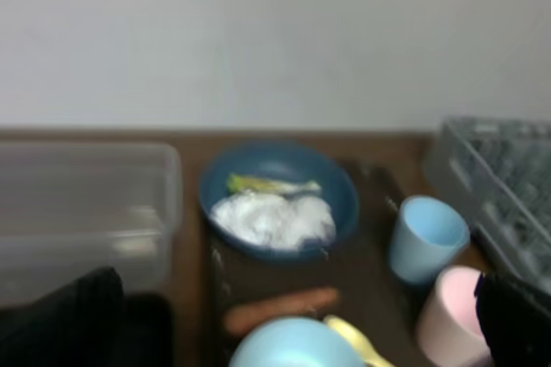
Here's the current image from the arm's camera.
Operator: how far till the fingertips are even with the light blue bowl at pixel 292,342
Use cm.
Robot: About 16.3cm
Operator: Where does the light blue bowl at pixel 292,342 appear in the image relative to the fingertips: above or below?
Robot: Below
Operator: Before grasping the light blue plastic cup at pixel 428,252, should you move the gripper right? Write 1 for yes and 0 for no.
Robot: 1
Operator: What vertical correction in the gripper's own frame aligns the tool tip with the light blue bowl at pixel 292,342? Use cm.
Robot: Down: 23.0cm
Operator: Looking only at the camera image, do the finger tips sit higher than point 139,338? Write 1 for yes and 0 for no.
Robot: 1
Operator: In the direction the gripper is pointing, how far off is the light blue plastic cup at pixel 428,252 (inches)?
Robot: About 10.3in
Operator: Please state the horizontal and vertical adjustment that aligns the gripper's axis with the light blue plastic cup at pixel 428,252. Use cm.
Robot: Right: 14.1cm, then down: 21.1cm
